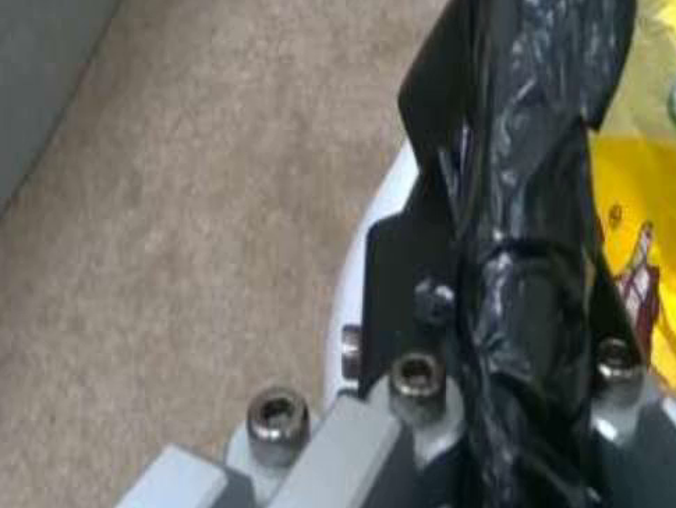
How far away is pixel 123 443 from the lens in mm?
434

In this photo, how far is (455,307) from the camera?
11.4 cm

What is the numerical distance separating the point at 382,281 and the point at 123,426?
34.7 cm

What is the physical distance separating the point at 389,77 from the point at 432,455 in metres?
0.45

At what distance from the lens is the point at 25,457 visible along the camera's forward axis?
0.43 metres

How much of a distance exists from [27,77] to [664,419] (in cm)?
44.0

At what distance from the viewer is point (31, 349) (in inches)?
17.70

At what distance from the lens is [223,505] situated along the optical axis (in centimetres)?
9.0

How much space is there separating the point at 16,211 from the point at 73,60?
0.293 feet

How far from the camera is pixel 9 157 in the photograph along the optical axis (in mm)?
455

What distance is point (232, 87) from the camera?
1.710 ft

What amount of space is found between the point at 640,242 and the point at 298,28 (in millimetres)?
414

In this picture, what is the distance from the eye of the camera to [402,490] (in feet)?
0.32

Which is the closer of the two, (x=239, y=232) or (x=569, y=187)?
(x=569, y=187)

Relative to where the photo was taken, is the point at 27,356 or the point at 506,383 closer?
the point at 506,383

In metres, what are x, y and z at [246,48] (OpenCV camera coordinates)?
(-0.071, -0.121, 0.535)

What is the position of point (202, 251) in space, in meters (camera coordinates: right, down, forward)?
(-0.092, -0.002, 0.476)

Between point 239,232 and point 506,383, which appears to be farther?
point 239,232

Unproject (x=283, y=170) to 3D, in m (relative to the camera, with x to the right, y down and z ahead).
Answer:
(-0.039, -0.046, 0.501)

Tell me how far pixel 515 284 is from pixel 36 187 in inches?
17.91

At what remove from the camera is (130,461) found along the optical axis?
1.414ft
